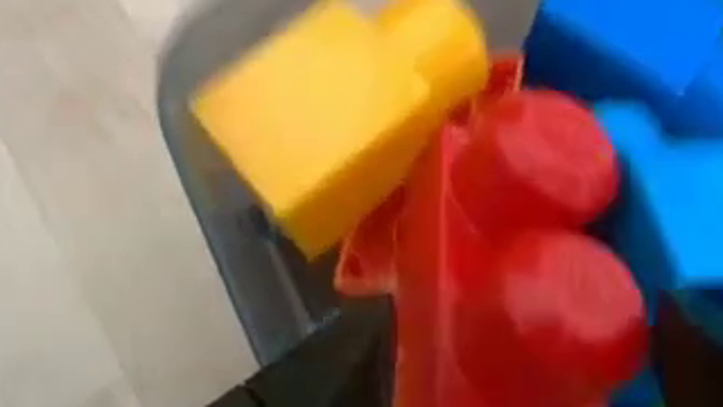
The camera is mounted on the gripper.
How far is the red block @ (516, 292) from the end of the gripper fingers, in m? Format: JSON
Answer: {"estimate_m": 0.004}
